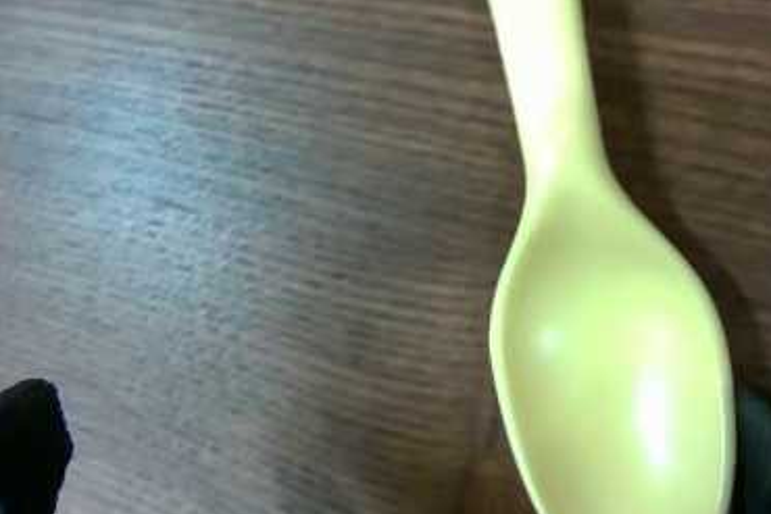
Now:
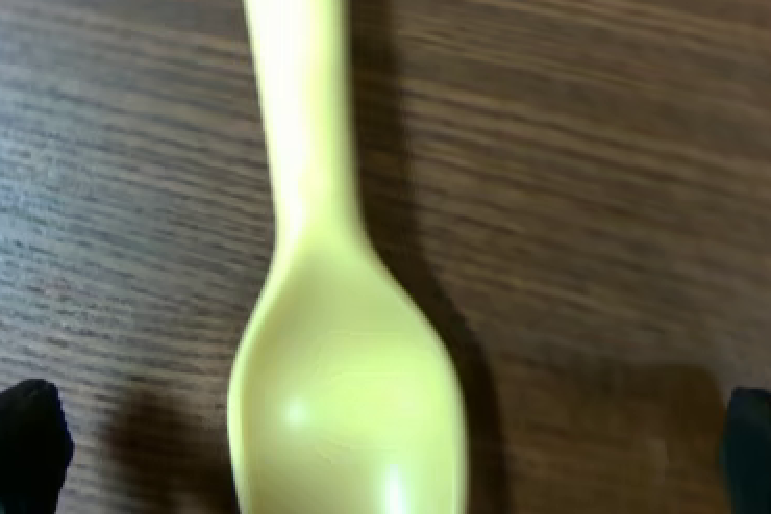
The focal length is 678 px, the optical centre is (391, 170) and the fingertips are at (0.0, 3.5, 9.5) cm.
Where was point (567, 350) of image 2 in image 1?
out of view
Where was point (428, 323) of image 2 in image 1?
[681, 257]
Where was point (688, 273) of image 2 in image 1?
out of view
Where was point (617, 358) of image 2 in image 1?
out of view
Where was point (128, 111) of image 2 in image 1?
[368, 78]
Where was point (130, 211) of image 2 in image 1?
[373, 168]
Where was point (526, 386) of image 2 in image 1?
out of view
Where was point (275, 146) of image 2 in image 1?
[516, 90]
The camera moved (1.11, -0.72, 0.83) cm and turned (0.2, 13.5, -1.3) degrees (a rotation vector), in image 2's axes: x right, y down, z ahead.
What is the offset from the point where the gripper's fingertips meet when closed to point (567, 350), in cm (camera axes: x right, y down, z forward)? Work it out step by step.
Same point in image 1: out of view, so can't triangulate
Estimated depth ~ 10.3 cm
Right of the camera = (x - centre x) * depth / focal length = (567 - 391) * 10.3 / 678 = 2.7 cm
Down from the camera = (y - centre y) * depth / focal length = (350 - 170) * 10.3 / 678 = 2.7 cm
From the fingertips = (right, down, depth) - fingertips = (2.7, 2.7, 10.3) - (0.0, 3.5, 9.5) = (2.7, -0.8, 0.8) cm
Between the fingers? maybe
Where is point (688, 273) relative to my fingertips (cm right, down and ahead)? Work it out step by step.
Same point in image 1: out of view, so can't triangulate
Estimated depth ~ 10.4 cm
Right of the camera = (x - centre x) * depth / focal length = (688 - 391) * 10.4 / 678 = 4.6 cm
Down from the camera = (y - centre y) * depth / focal length = (273 - 170) * 10.4 / 678 = 1.6 cm
From the fingertips = (right, down, depth) - fingertips = (4.6, 1.6, 10.4) - (0.0, 3.5, 9.5) = (4.6, -1.9, 0.9) cm
Between the fingers? no
